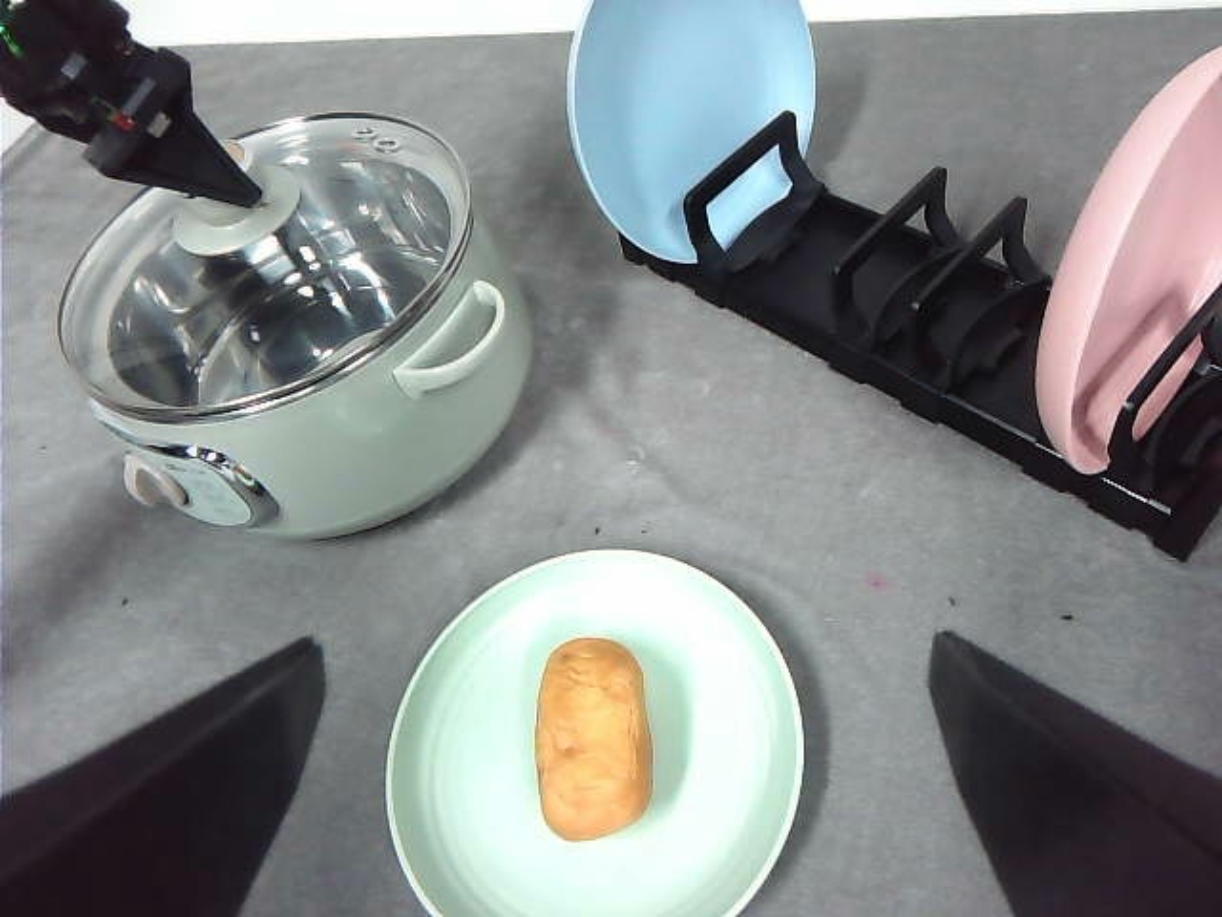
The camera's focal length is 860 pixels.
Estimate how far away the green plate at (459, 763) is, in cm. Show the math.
True span ≈ 19.9 cm
Opposite edges: (390, 733), (802, 733)
Span in pixels = 802 - 390 = 412 px
Depth = focal length * true span / span in pixels = 860 * 19.9 / 412 = 41.5 cm
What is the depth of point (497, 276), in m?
0.494
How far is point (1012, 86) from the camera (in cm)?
66.2
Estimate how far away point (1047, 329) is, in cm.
36.8
